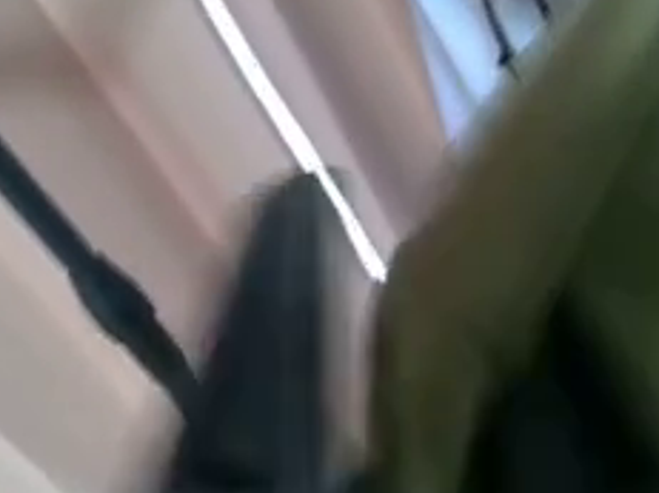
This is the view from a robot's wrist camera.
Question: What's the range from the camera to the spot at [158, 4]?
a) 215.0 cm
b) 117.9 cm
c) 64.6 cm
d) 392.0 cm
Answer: c)

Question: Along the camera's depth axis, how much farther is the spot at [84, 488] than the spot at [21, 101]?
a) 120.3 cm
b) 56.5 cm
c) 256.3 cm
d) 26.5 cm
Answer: d)

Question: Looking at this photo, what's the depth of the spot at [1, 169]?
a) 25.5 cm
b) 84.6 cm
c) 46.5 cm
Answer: c)

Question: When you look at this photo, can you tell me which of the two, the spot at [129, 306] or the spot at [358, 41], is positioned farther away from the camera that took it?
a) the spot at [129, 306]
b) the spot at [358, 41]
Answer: b)

